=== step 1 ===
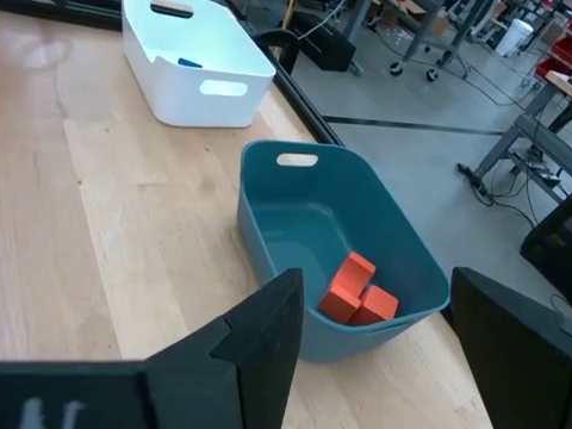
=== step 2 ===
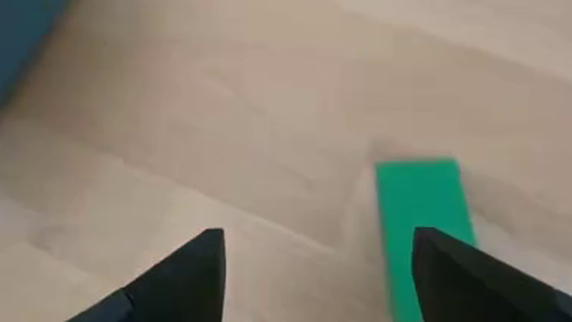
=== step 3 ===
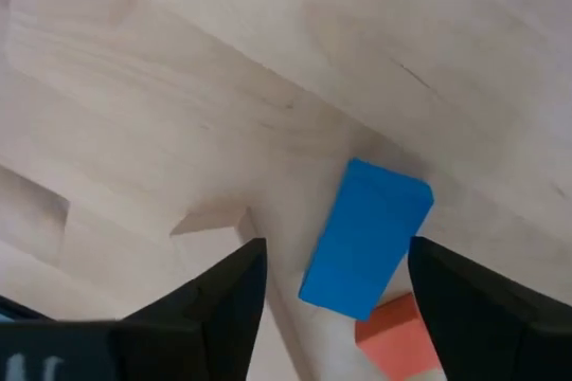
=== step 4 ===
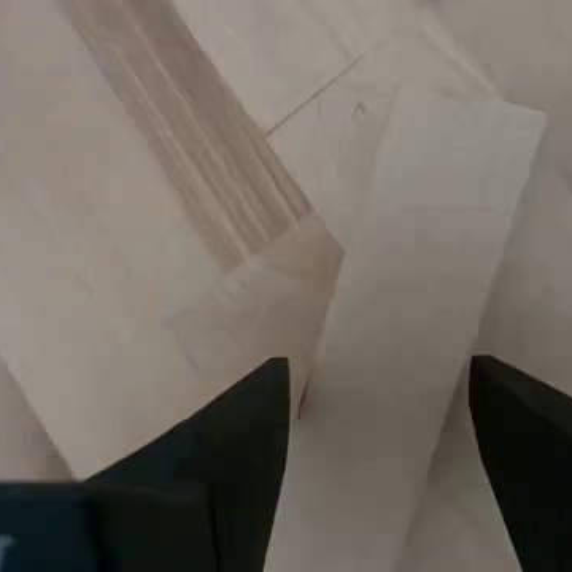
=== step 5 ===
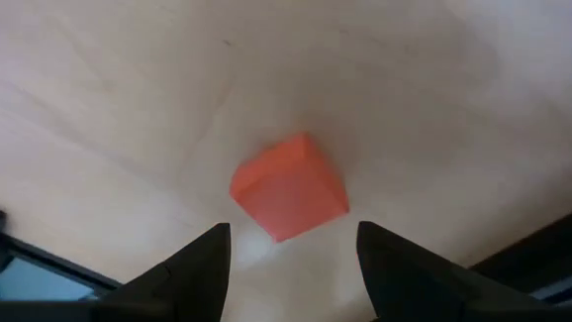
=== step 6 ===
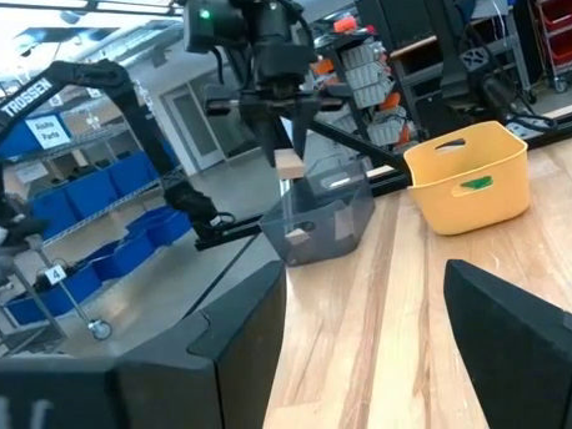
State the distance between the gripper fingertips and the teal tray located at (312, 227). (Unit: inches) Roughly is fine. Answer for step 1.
The teal tray located at (312, 227) is 12 in away.

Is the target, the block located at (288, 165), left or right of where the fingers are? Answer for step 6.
I'm going with left.

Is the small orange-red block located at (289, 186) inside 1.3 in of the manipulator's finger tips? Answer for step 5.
yes

